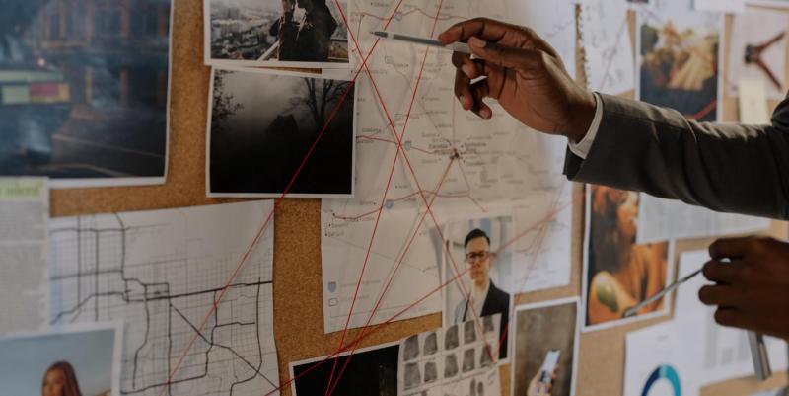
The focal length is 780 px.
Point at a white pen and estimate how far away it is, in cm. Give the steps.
Pixel: (424, 41)
Edge pixels: (373, 32), (470, 49)
Apparent span = sqrt((470 - 373)^2 + (49 - 32)^2) = 98 px
Real span: about 9.0 cm
Distance = focal length * real span / apparent span = 780 * 9.0 / 98 = 71.6 cm
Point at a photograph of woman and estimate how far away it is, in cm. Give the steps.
Pixel: (618, 258)
Edge pixels: (611, 189), (622, 316)
Apparent span = sqrt((622 - 611)^2 + (316 - 189)^2) = 127 px
Real span: about 15.3 cm
Distance = focal length * real span / apparent span = 780 * 15.3 / 127 = 94.0 cm
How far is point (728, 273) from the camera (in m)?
0.704
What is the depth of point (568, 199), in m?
0.882
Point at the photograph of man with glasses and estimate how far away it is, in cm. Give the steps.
Pixel: (480, 285)
Edge pixels: (471, 230), (499, 358)
Apparent span = sqrt((499 - 471)^2 + (358 - 230)^2) = 131 px
Real span: about 13.8 cm
Distance = focal length * real span / apparent span = 780 * 13.8 / 131 = 82.2 cm
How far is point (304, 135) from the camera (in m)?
0.697
